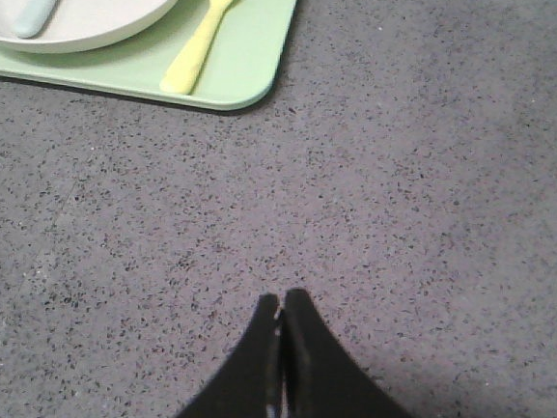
<question>Find the difference in distance from the camera, pixel (285, 52) versus pixel (328, 219).</question>
<answer>77 mm</answer>
<question>Work out how far pixel (87, 350) is from the camera's viewpoint.</question>
<answer>245 mm</answer>
<question>Depth of pixel (245, 114) minus depth of pixel (268, 254)?</question>
<answer>56 mm</answer>
<question>the depth at pixel (346, 5)?</question>
<answer>392 mm</answer>
<question>Roughly how far is pixel (328, 219) from pixel (285, 52) in the actual scene?</question>
<answer>150 mm</answer>
<question>How far does the camera sit from pixel (204, 196)?</question>
<answer>294 mm</answer>
<question>Q: distance between pixel (87, 350) and pixel (268, 254)?</question>
<answer>106 mm</answer>
